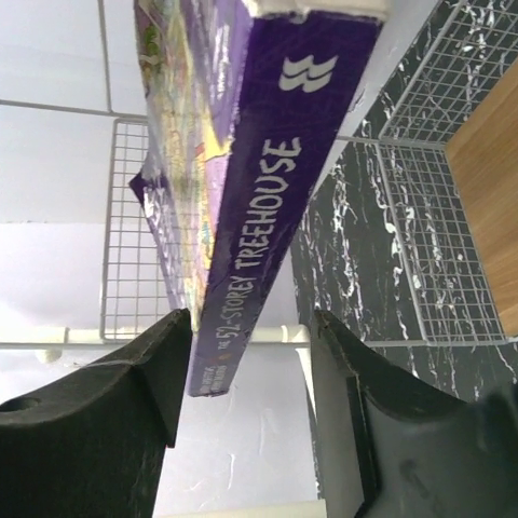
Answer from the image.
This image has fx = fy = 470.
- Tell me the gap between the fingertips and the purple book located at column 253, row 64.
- Approx. 9.3 cm.
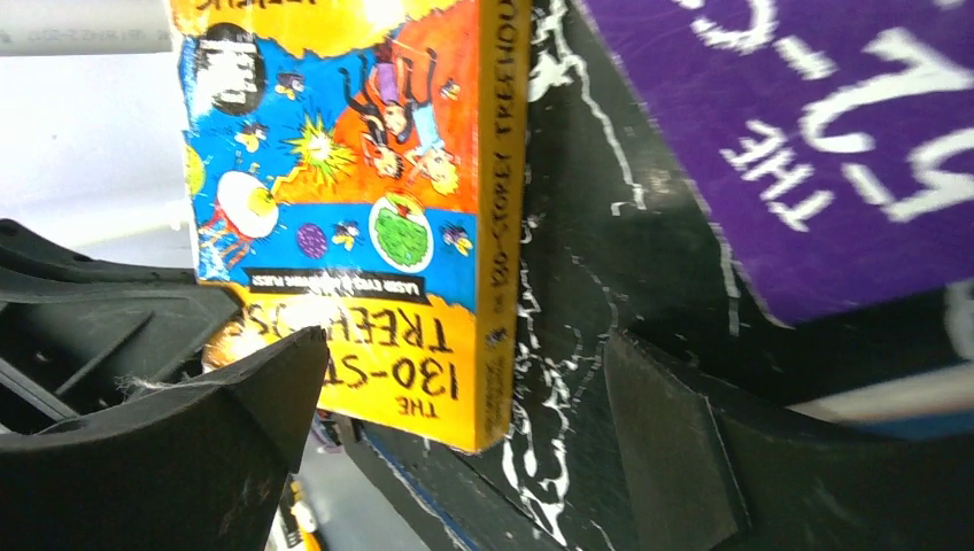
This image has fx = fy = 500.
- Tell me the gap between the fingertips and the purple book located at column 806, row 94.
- Approx. 10.4 cm.
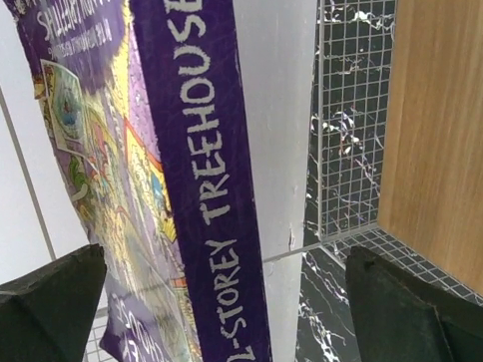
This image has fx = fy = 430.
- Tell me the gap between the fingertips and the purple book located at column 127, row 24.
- Approx. 8.9 cm.
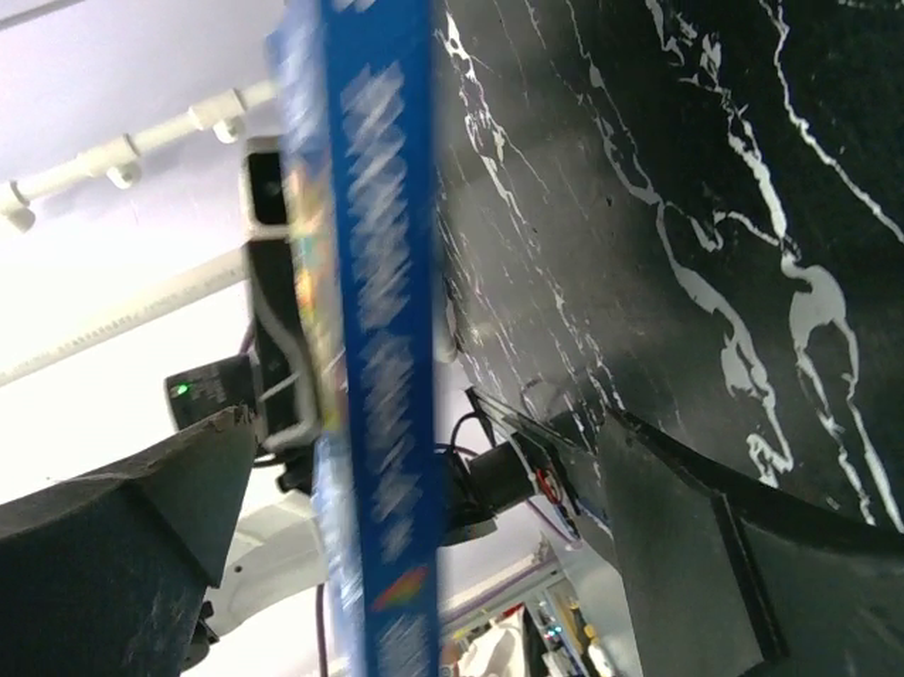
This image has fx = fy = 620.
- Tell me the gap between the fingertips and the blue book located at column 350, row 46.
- Approx. 8.3 cm.
